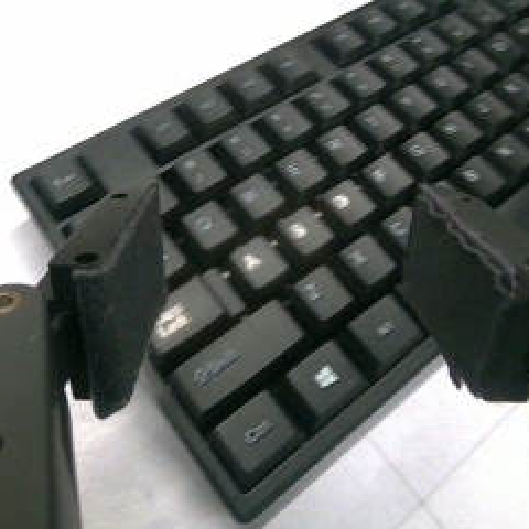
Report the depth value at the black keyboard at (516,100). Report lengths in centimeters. Close to 18.6 centimeters.
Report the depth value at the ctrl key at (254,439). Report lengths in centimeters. Close to 12.4 centimeters.
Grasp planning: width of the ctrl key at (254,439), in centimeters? roughly 2.0 centimeters
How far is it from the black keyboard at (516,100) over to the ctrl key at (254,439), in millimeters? The distance is about 163 millimeters.
